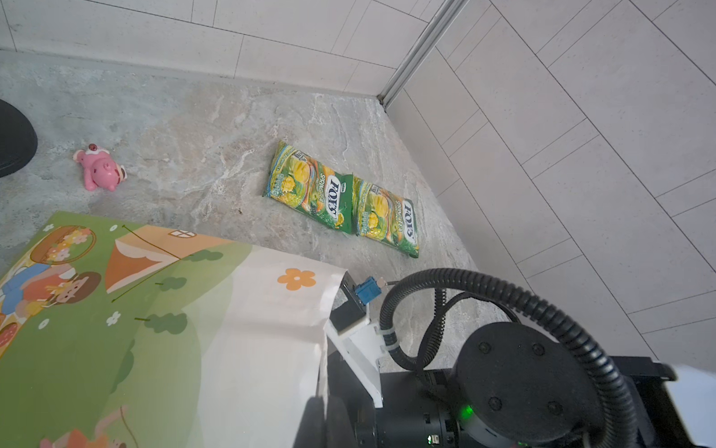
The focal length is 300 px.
the spot at (629, 193) z-depth - 62 cm.
distance from camera to the spot at (643, 336) - 64 cm.
the spot at (366, 51) observed depth - 75 cm.
the spot at (516, 266) observed depth - 77 cm.
